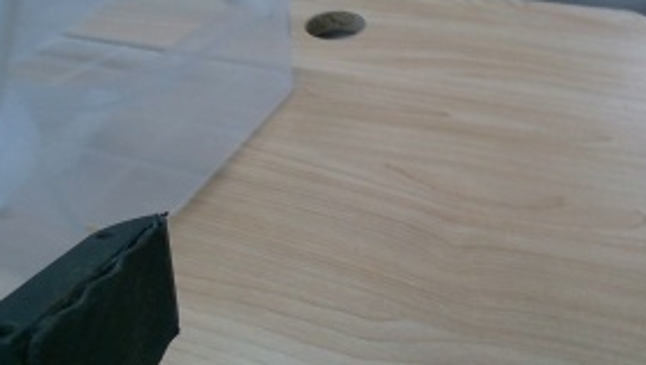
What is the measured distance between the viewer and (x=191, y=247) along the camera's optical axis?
0.27 m

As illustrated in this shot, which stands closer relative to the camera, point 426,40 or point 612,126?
point 612,126

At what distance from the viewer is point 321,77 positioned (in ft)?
1.21

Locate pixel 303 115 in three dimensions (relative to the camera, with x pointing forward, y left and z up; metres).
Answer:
(0.339, 0.012, 0.044)

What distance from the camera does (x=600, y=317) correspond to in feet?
0.70

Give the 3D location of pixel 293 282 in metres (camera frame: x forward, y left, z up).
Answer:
(0.243, 0.013, -0.048)

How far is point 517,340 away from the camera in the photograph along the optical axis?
210 mm

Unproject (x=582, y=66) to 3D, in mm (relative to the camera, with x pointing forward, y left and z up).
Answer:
(354, -190, 85)

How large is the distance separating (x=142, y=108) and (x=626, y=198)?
252 millimetres

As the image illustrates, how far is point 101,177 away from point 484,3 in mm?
347

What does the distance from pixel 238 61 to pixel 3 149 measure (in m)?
0.14

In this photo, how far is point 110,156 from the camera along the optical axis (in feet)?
0.76

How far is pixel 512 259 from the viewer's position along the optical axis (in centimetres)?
24.0

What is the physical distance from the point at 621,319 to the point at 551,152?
4.49 inches

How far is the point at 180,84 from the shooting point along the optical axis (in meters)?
0.26

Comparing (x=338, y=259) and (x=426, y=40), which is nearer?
(x=338, y=259)

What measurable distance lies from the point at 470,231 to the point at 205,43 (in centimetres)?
16.5

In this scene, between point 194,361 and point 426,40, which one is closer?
point 194,361

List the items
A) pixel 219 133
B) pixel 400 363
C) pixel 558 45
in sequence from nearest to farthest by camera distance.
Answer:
pixel 400 363
pixel 219 133
pixel 558 45

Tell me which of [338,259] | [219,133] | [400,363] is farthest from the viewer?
[219,133]

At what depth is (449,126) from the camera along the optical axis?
31.6 centimetres

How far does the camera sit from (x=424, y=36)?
0.40 m

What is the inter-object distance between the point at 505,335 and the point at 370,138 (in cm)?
14.9
